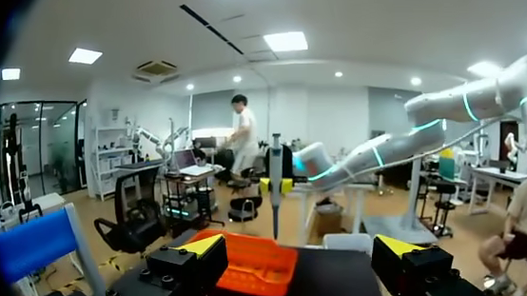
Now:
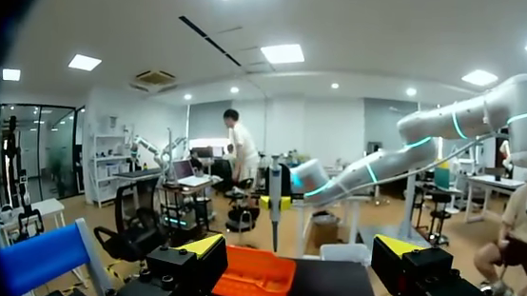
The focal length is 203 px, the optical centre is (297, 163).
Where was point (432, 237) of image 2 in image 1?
[436, 228]
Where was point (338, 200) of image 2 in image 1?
[342, 186]
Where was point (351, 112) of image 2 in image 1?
[355, 101]
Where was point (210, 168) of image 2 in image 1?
[213, 158]
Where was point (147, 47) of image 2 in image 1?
[148, 37]
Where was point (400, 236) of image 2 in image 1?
[403, 228]
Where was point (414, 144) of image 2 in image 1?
[422, 126]
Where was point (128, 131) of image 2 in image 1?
[130, 123]
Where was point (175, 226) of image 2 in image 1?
[177, 217]
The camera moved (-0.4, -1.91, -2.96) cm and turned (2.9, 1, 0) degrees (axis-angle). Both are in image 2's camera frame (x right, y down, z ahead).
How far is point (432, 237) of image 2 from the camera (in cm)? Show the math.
Match in image 1: (436, 228)
Lens distortion: too large to triangulate
Depth ≈ 207.1 cm
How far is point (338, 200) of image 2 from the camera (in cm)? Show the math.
Match in image 1: (342, 186)
Lens distortion: small
Corrected for the turn = (342, 186) rotated by (-2.9, -1, 0) degrees = (339, 196)
Shift in y = 196 - 200 = -4 px, too small to triangulate
Depth ≈ 67.0 cm
